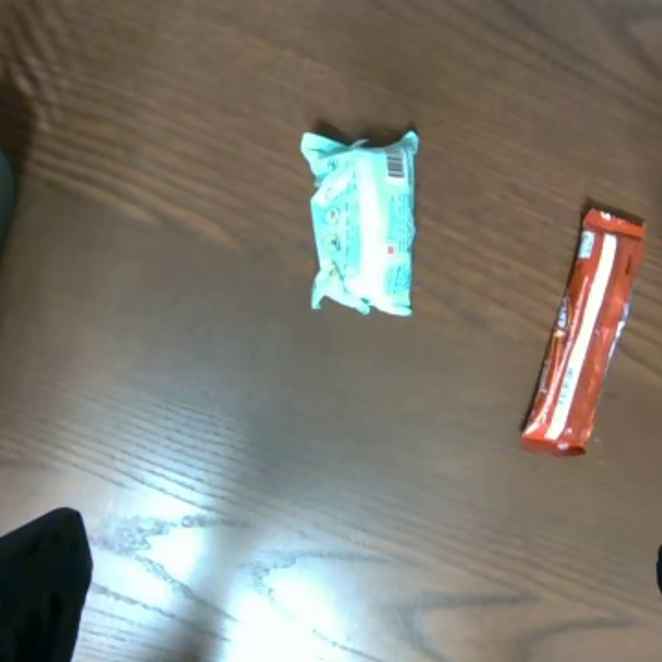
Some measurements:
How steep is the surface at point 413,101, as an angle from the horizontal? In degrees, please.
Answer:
0
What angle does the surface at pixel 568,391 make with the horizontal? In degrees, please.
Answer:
1
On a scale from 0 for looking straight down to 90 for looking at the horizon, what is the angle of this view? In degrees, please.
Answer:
3
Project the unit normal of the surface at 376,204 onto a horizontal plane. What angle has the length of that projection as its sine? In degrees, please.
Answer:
9
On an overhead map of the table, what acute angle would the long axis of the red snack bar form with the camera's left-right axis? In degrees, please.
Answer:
74
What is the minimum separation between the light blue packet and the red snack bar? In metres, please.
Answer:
0.108
